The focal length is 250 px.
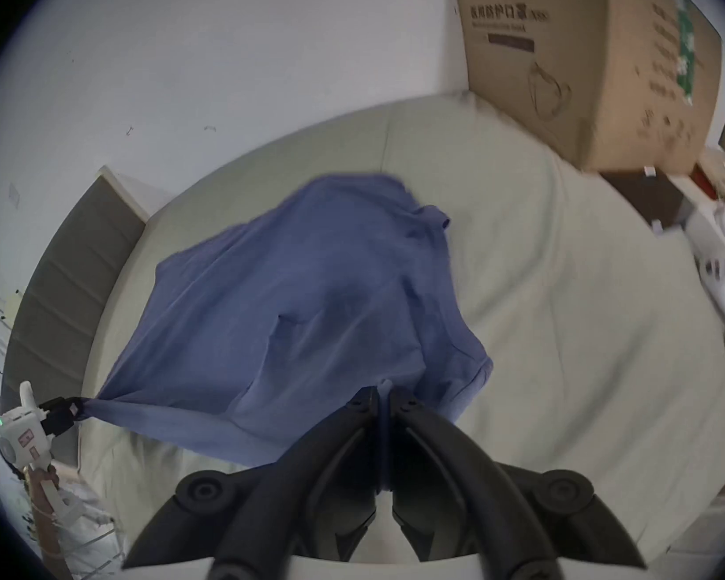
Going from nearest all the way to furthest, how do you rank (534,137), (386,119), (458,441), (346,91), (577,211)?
(458,441), (577,211), (534,137), (386,119), (346,91)

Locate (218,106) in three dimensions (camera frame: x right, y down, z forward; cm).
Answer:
(-52.4, -64.0, 63.5)

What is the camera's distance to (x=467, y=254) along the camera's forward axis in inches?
11.20

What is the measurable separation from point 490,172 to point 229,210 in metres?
0.576

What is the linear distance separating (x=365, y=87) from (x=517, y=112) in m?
0.499

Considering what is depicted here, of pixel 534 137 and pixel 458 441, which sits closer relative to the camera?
pixel 458 441

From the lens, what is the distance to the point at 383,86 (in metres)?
0.657

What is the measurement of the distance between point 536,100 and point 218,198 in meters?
0.848

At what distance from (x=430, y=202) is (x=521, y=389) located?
0.922ft

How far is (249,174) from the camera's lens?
63.9cm

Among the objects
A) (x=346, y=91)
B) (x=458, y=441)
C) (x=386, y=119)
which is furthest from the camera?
(x=346, y=91)

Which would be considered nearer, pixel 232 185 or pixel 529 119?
pixel 529 119

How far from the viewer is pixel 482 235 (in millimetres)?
293

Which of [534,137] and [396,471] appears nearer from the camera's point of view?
[396,471]

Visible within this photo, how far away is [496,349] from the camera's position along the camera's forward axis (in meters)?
0.217

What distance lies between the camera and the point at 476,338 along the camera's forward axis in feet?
0.740

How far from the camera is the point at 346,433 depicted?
0.238 ft

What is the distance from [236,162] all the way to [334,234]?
2.315ft

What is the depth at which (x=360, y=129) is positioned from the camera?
23.31 inches

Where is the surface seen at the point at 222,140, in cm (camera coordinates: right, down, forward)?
(-54.0, -55.6, 75.0)

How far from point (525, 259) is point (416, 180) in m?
0.229

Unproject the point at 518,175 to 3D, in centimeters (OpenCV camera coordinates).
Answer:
(25.9, -19.4, 33.8)

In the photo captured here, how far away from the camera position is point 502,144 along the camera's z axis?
0.399 m
